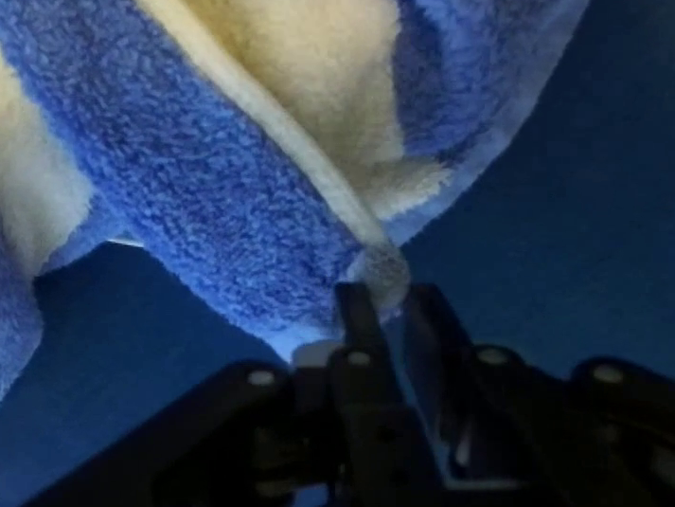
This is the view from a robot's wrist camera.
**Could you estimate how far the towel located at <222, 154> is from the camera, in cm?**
approx. 15.5 centimeters

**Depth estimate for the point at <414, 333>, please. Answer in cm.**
approx. 16.1 centimeters

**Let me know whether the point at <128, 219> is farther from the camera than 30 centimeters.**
no

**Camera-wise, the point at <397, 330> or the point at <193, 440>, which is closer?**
the point at <193, 440>

